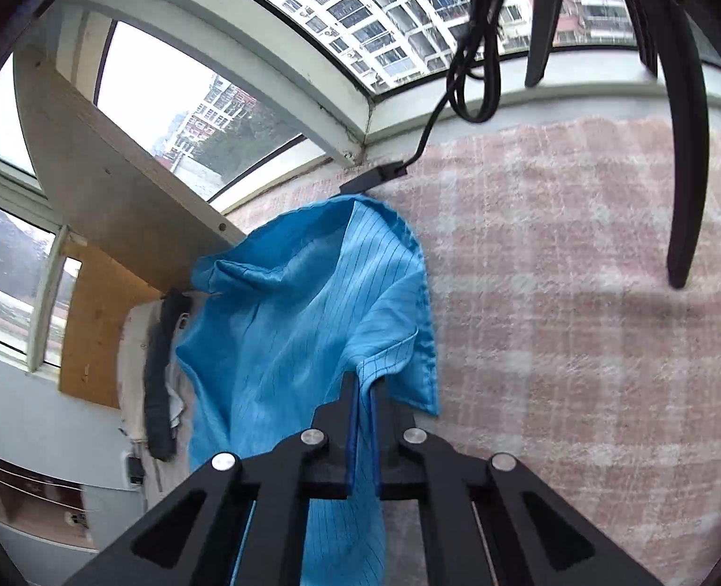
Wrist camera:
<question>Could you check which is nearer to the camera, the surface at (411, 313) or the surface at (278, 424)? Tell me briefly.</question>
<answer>The surface at (411, 313) is in front.</answer>
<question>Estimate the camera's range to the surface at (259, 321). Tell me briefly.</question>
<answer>Maybe 9.2 in.</answer>
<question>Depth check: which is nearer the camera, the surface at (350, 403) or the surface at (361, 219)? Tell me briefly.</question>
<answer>The surface at (350, 403) is nearer.</answer>
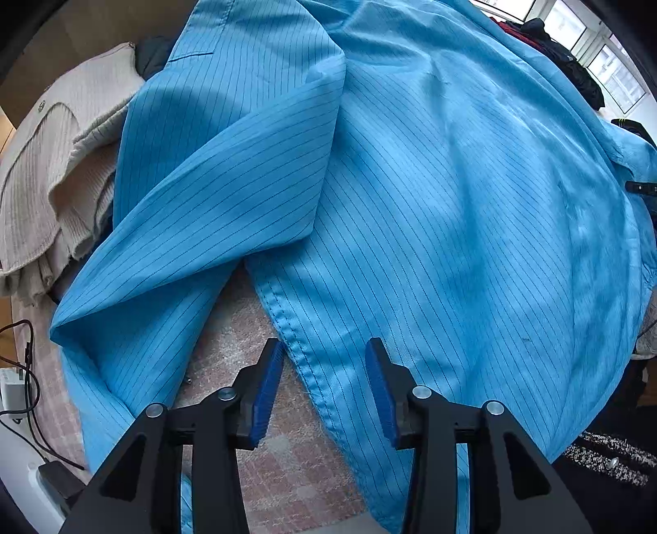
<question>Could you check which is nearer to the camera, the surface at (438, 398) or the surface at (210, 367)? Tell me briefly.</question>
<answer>The surface at (438, 398) is in front.</answer>
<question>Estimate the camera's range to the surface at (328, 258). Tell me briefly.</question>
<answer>Maybe 5.8 in.</answer>
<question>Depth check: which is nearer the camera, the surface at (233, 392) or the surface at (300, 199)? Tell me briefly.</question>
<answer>The surface at (233, 392) is nearer.</answer>
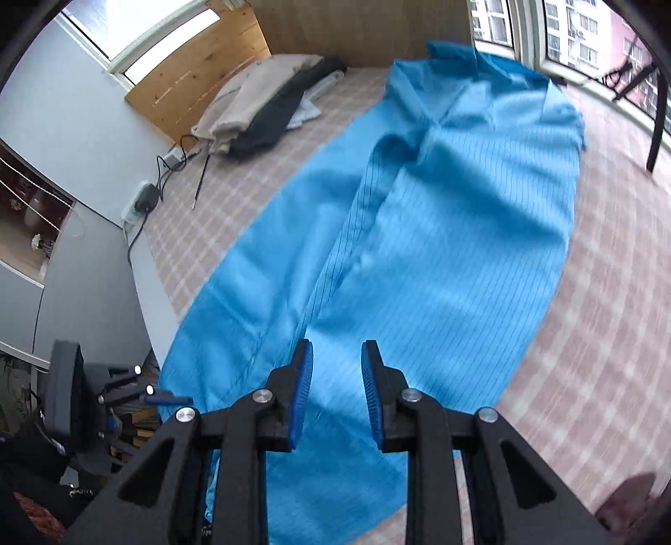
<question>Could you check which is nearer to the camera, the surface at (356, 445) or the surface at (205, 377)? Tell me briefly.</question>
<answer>The surface at (356, 445) is in front.</answer>
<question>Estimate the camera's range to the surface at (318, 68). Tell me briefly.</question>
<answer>Maybe 13.0 in.</answer>
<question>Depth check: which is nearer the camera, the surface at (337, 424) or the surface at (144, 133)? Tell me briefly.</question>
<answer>The surface at (337, 424) is nearer.</answer>
